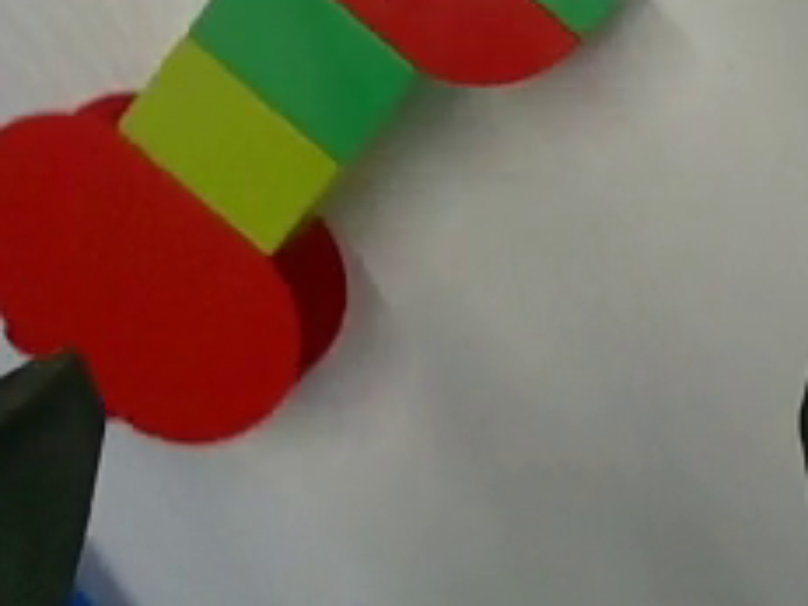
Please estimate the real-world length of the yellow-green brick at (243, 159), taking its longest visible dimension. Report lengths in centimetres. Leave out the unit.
3.2
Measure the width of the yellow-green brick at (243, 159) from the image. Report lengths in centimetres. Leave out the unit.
1.8
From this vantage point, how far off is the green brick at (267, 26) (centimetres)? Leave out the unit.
20.6
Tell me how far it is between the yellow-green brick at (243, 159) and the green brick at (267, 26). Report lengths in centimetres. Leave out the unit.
2.1
